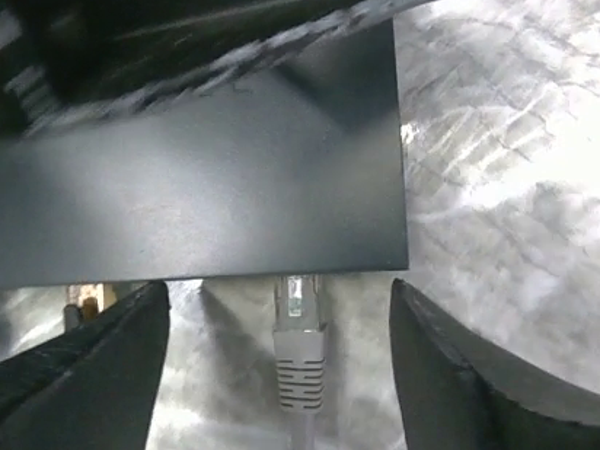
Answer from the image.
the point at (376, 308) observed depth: 15.8 cm
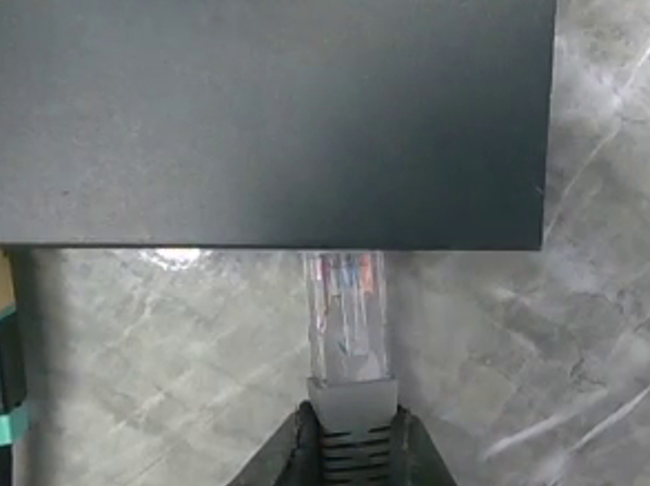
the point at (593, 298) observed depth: 14.4 cm
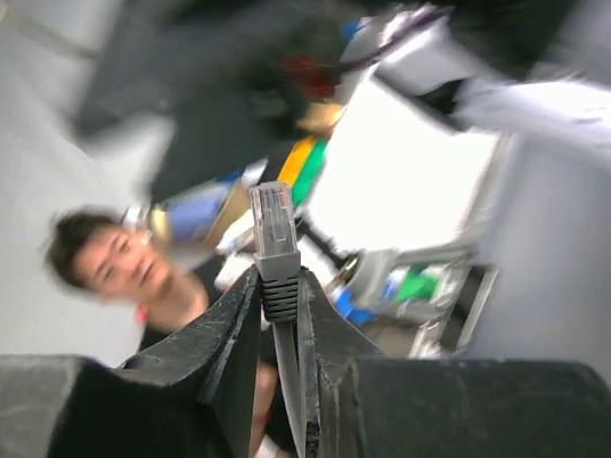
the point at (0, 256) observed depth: 223.5 cm
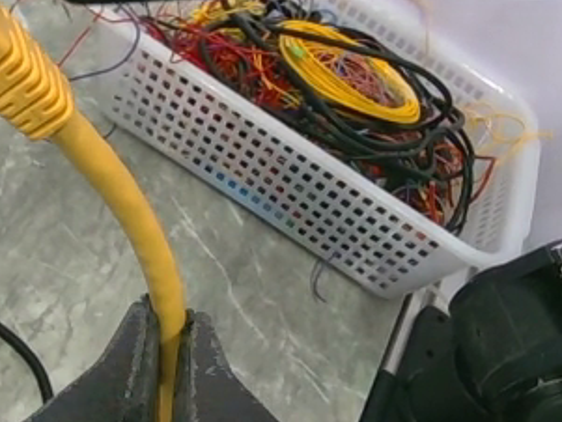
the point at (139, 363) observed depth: 10.8 cm
